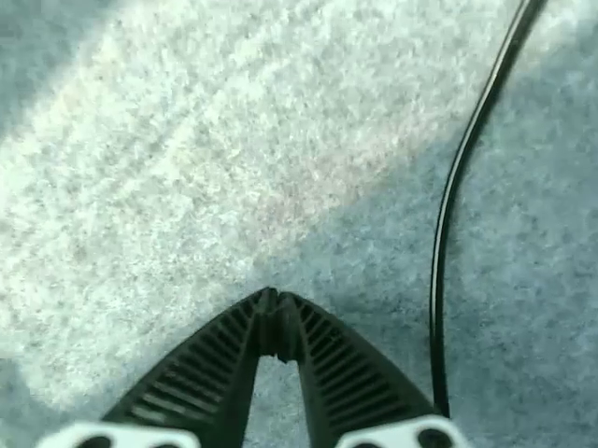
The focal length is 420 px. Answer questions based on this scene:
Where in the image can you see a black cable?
[452, 185]

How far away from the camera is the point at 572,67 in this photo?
121mm

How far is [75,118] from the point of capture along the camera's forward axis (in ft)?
0.425

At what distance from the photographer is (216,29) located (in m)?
0.121

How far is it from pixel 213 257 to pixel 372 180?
0.058 m

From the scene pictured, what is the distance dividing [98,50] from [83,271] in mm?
71

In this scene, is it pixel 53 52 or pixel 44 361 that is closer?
pixel 53 52

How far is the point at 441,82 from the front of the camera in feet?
0.404

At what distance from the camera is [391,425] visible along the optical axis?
0.266ft

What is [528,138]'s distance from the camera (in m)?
0.127

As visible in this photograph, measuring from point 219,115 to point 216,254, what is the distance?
1.76 inches

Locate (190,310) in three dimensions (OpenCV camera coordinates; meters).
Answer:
(-0.041, 0.029, 0.146)

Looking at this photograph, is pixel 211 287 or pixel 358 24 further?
pixel 211 287

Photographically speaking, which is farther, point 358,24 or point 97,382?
point 97,382

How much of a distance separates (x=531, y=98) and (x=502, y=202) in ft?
0.103

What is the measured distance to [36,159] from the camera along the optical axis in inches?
5.26

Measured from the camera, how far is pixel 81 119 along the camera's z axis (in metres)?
0.130

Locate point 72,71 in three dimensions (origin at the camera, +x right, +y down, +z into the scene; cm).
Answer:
(-7.1, -4.6, 12.6)
